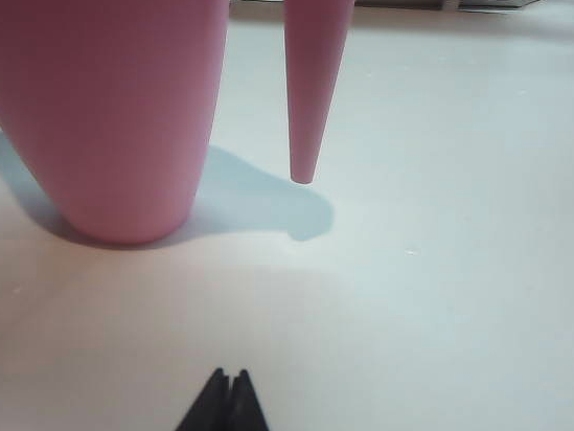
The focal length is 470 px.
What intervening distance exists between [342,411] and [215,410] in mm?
146

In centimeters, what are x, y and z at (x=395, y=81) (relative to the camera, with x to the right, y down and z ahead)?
(11.6, -14.3, 50.7)

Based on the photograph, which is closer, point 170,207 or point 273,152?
point 170,207

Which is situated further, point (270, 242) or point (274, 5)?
point (274, 5)

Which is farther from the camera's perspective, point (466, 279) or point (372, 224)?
point (372, 224)

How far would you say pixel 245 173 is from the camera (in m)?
0.364

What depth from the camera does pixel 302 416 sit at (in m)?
0.216

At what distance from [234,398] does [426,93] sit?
1.232 ft

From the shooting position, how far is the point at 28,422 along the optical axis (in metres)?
0.209

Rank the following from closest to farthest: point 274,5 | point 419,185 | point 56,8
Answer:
point 56,8 → point 419,185 → point 274,5

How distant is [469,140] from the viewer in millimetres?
413

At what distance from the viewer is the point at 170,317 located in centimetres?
25.5

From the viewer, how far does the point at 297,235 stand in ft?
1.018

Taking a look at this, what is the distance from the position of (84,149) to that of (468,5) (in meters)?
0.683

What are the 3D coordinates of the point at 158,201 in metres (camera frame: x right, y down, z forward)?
(-0.073, -0.008, 0.270)

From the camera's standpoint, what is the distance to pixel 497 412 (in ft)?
0.729

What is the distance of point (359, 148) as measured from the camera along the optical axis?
398 millimetres

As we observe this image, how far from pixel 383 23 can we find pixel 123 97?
53.9 cm

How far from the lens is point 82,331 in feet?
0.810

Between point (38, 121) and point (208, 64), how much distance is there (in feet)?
0.267

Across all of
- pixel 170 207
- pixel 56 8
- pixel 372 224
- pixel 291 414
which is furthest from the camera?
pixel 372 224

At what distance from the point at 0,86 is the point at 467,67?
19.15 inches

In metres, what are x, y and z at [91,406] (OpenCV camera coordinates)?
(-0.088, 0.086, 0.216)
